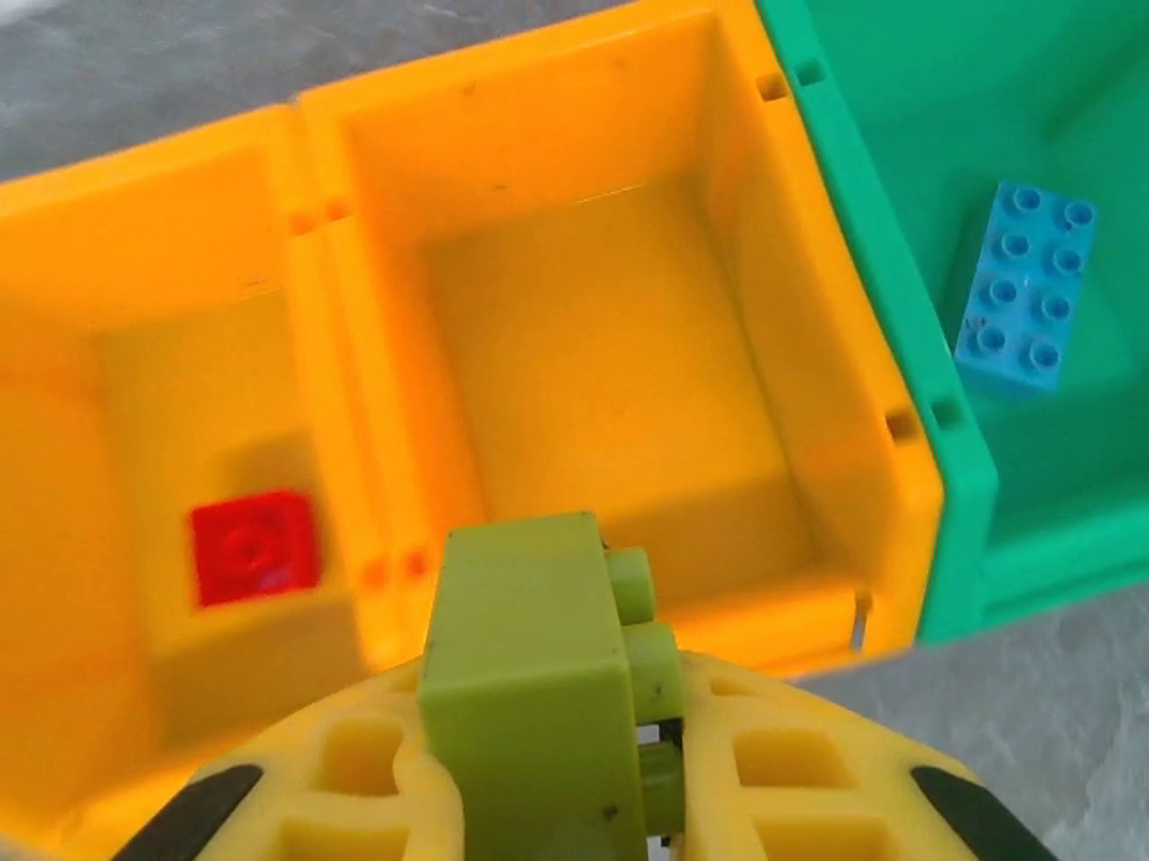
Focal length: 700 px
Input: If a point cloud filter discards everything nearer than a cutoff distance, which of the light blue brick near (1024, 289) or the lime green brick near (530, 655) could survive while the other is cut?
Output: the light blue brick
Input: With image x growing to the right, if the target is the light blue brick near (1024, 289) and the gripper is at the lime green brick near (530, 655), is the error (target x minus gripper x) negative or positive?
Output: positive
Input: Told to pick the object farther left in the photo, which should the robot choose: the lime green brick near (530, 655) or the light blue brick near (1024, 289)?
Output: the lime green brick
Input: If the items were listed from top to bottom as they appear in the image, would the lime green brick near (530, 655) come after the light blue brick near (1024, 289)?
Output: yes
